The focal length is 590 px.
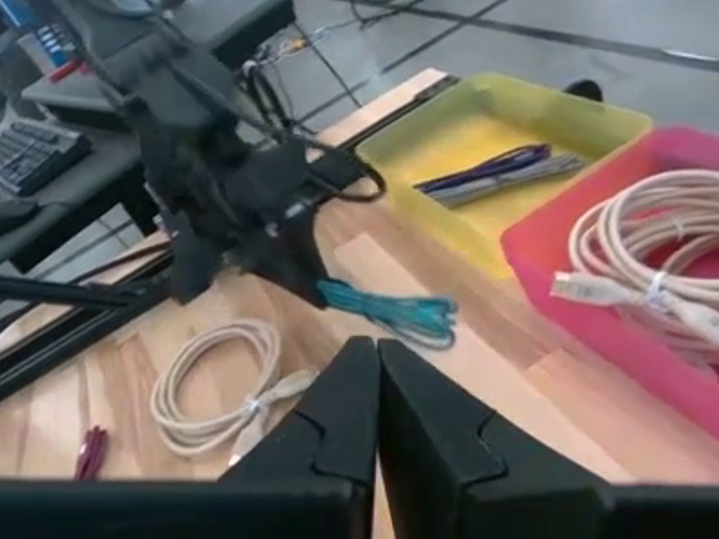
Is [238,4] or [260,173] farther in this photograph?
[238,4]

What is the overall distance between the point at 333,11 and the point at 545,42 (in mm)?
1837

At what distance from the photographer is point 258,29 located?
1.048 m

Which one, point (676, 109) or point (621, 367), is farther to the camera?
point (676, 109)

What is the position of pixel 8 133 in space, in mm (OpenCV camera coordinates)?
(-733, -284, 1192)

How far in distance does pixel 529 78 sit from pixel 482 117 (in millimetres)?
2002

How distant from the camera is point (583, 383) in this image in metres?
0.435

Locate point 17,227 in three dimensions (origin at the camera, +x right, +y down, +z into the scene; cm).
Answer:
(-51.6, -6.3, 86.5)

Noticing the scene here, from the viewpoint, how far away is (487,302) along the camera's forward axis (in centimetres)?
52.5

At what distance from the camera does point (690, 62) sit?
7.368 feet

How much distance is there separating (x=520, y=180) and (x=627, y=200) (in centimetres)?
18.6

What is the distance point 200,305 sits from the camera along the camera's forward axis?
2.195ft

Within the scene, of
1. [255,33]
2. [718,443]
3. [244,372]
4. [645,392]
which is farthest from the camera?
[255,33]

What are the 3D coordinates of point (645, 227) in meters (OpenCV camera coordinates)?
(0.219, -0.032, 0.472)

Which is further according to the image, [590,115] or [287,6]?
[287,6]

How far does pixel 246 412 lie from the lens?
1.659 ft

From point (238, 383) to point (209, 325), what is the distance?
4.21 inches

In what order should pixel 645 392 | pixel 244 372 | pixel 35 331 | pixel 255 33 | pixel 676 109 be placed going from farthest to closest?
1. pixel 676 109
2. pixel 255 33
3. pixel 35 331
4. pixel 244 372
5. pixel 645 392

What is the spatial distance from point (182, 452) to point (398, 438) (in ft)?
1.552

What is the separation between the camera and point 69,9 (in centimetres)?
49.0

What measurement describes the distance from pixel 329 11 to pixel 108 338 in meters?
3.898

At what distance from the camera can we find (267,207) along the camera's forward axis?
0.451 meters

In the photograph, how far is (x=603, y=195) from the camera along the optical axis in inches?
20.01
